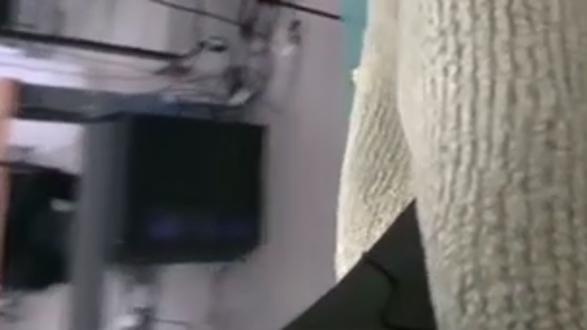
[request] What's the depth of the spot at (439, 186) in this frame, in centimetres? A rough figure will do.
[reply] 7 centimetres
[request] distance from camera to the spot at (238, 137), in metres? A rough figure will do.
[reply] 2.29 metres
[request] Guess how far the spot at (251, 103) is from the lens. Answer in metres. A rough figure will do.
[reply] 2.47 metres
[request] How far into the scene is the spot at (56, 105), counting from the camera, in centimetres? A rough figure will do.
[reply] 232 centimetres
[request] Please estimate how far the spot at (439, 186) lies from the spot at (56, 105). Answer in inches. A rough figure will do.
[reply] 95 inches
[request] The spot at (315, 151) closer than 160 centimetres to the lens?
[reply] no
